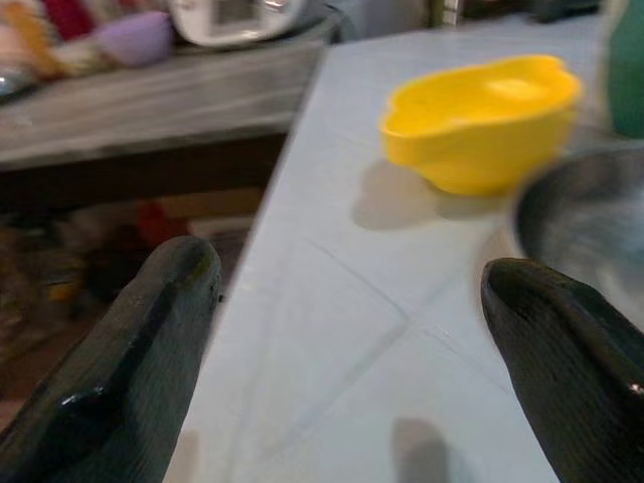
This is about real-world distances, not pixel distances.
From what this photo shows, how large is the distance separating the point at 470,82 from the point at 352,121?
0.432 feet

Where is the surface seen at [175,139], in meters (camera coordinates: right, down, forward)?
(-0.167, -0.111, 0.457)

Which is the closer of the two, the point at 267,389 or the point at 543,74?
the point at 267,389

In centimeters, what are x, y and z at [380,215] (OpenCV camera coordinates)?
(3.4, -1.4, 25.2)

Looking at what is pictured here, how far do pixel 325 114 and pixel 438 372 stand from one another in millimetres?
318

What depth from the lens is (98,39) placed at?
81.0 centimetres

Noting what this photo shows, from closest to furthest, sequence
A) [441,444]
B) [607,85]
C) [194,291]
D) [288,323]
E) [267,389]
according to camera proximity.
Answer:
[194,291] < [441,444] < [267,389] < [288,323] < [607,85]

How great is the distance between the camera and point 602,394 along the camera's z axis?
0.202ft

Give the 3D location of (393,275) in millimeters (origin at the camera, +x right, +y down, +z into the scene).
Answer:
(34, 18, 207)

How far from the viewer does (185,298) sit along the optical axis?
7.7cm

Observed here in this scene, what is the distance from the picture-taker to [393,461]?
0.442 feet

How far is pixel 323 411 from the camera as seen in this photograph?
0.502 ft

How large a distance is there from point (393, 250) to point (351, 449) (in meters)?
0.11

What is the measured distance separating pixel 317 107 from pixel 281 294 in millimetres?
285

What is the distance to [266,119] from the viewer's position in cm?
44.2

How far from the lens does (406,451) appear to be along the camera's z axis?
0.14 m

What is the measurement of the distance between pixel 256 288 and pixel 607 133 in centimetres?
25.9

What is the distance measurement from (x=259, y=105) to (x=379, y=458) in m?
0.43

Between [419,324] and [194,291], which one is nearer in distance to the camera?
[194,291]

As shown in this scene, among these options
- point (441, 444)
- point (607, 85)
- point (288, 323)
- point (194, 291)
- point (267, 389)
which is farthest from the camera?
point (607, 85)

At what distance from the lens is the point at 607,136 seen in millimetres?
280

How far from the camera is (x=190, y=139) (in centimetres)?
45.6

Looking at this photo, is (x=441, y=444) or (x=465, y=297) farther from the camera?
(x=465, y=297)
